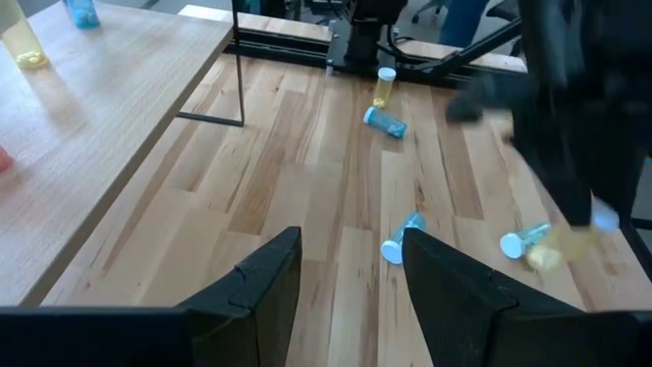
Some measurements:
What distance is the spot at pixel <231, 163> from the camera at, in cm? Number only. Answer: 43.0
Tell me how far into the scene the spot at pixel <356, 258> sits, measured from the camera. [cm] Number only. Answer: 35.7
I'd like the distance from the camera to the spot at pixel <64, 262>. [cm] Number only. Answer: 17.9
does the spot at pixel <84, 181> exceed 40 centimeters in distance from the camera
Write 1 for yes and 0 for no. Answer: 0
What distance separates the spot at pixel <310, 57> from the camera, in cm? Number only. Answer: 60.4
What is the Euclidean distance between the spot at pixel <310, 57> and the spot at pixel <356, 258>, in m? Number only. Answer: 0.404
